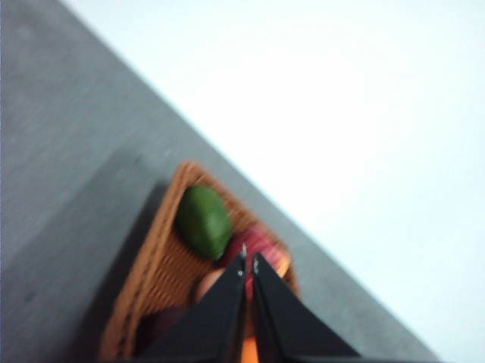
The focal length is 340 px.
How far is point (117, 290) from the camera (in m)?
0.282
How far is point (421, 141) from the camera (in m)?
0.750
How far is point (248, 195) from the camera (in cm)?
69.6
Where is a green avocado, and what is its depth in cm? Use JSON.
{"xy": [202, 222], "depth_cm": 36.4}
